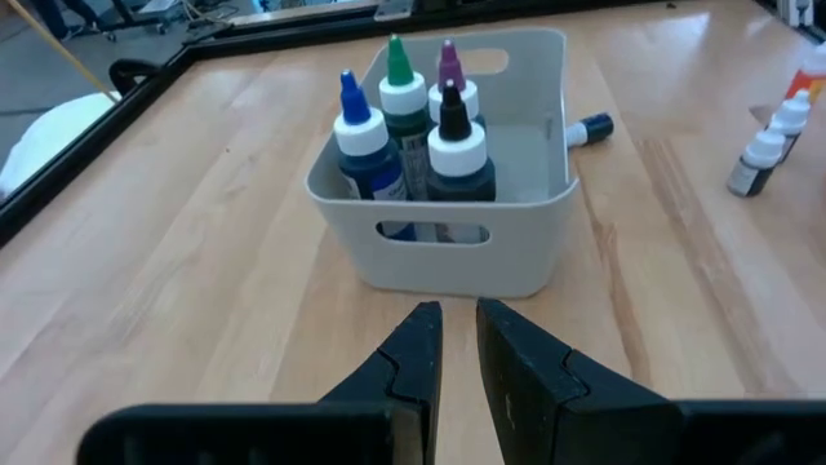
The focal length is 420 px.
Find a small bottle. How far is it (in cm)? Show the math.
Location: (758, 160)
Edge pixels: (739, 195), (774, 130)
Span in pixels = sqrt((774 - 739)**2 + (195 - 130)**2) = 74 px
Actual span ~ 4.3 cm
Depth = focal length * actual span / span in pixels = 420 * 4.3 / 74 = 24.4 cm
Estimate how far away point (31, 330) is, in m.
0.29
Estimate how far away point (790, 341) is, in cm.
20.3
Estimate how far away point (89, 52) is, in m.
3.33
